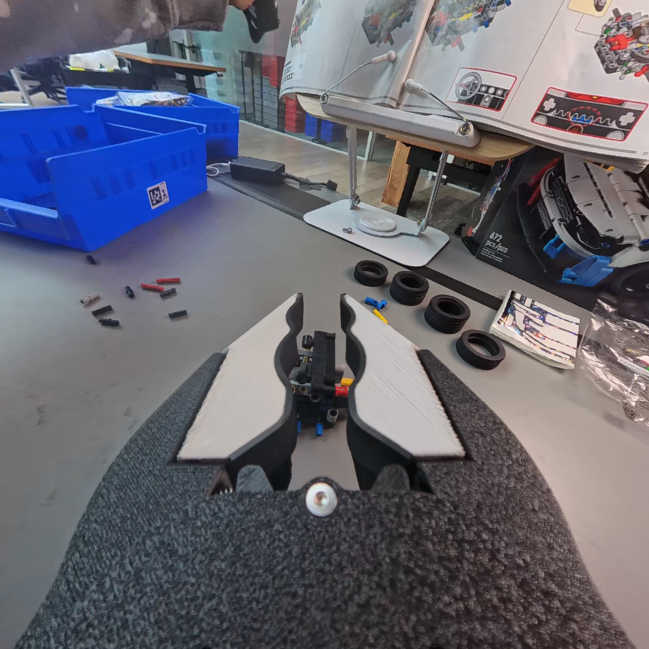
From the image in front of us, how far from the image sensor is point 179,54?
4.72m

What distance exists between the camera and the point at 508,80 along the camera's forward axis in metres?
0.27

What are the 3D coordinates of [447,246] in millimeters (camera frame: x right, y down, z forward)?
(208, -132, 461)

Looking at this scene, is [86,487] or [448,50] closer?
[86,487]

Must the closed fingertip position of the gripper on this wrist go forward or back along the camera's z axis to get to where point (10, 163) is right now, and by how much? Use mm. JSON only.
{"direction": "forward", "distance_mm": 225}

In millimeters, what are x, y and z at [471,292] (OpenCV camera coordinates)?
(196, -43, 363)

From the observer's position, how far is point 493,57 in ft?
0.90

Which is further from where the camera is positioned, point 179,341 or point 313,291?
point 313,291

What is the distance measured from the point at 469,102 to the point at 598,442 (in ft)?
1.13

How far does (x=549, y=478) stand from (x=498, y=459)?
0.644 feet

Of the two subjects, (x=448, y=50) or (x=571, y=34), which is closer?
(x=571, y=34)

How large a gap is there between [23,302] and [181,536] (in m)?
0.34

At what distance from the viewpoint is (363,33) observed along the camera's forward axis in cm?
33.7

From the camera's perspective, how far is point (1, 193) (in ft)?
1.23

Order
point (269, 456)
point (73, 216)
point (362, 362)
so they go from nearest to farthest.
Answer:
point (269, 456) → point (362, 362) → point (73, 216)

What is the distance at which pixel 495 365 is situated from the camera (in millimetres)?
261

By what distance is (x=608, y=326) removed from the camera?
0.30 m

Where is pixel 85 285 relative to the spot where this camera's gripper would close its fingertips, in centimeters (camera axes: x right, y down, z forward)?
(-25.2, -2.6, 13.4)

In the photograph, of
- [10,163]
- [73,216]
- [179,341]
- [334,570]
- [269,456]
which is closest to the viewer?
[334,570]

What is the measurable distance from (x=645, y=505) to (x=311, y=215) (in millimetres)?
494

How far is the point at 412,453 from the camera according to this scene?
6.4cm

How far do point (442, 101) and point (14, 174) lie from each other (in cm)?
57.4

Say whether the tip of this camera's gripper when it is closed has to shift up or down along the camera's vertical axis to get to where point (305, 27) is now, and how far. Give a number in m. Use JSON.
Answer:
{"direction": "up", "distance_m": 0.404}

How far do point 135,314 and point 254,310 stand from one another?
4.42 inches

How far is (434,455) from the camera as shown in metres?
0.06

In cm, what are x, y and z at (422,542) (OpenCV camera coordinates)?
(1.7, 3.7, 4.6)

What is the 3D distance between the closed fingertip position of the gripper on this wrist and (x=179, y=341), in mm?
165
